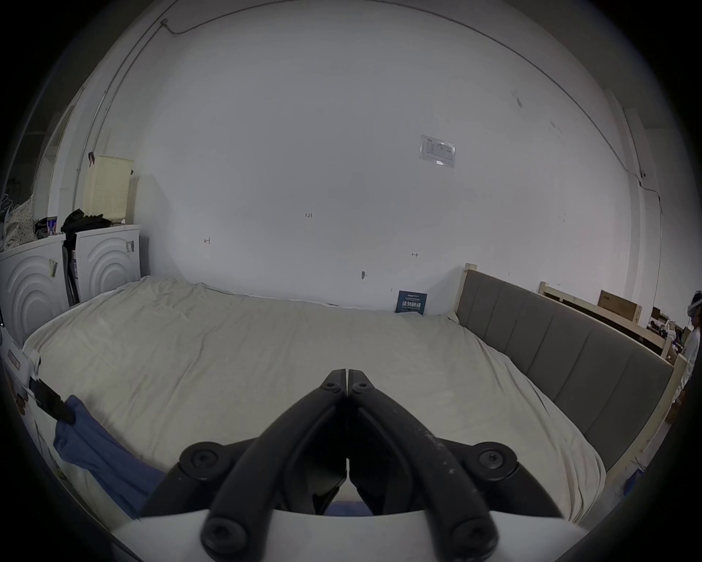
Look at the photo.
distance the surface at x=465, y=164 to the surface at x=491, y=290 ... 79 centimeters
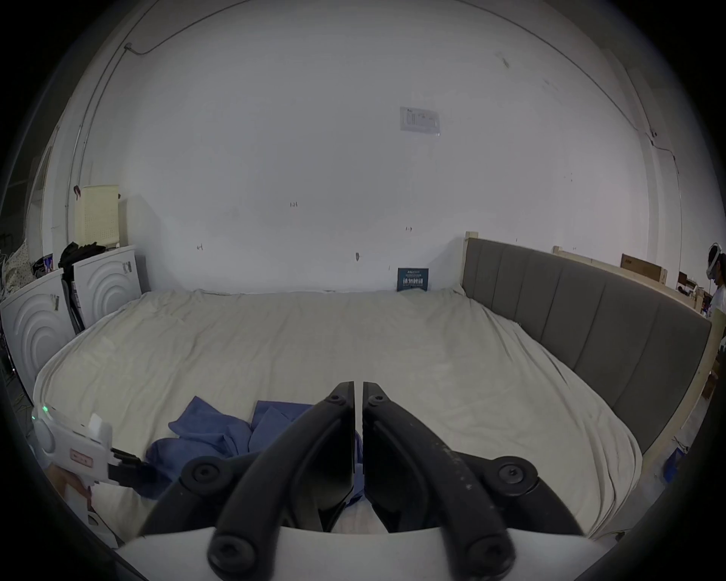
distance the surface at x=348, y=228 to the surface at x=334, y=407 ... 109 centimeters
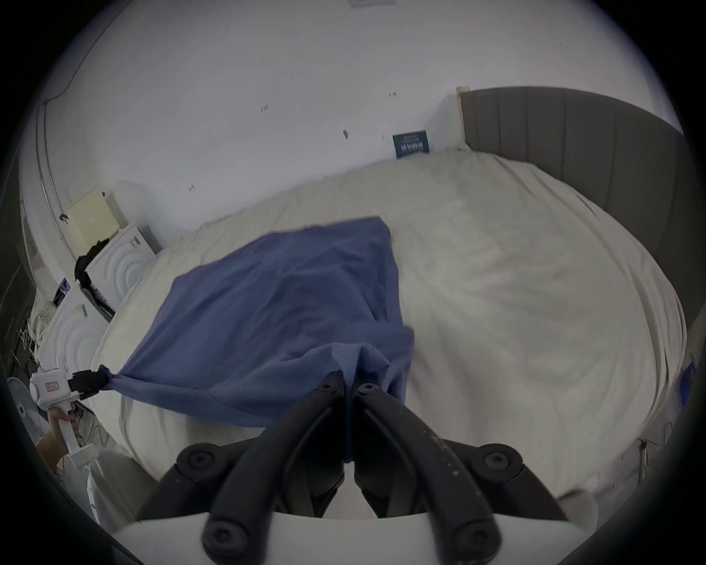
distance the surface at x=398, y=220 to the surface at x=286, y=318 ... 29 centimeters
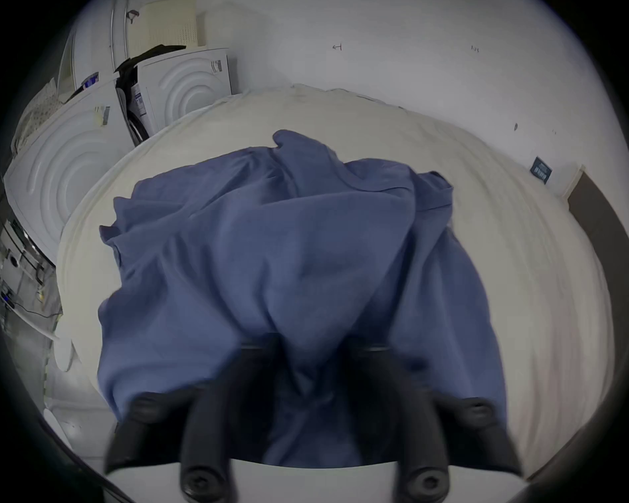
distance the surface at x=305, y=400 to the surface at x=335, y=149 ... 29 centimeters
